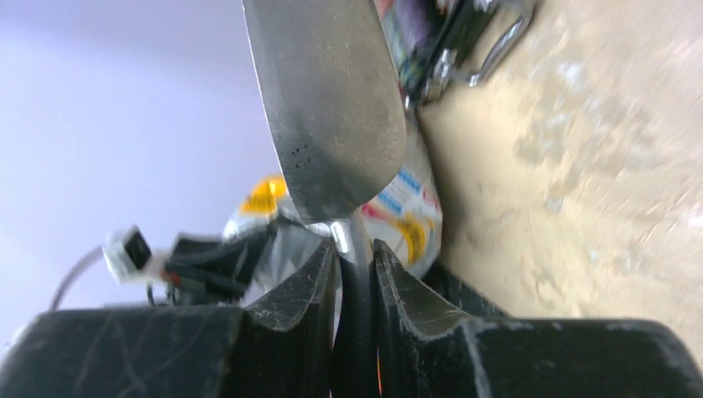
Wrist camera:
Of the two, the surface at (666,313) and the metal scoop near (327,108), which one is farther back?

the surface at (666,313)

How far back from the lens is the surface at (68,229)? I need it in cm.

73.3 centimetres

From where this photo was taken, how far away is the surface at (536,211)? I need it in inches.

12.3 inches

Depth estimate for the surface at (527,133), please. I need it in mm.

302 millimetres

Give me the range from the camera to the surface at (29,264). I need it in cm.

73.0 centimetres

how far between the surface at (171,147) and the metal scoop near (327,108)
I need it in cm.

78.4 centimetres

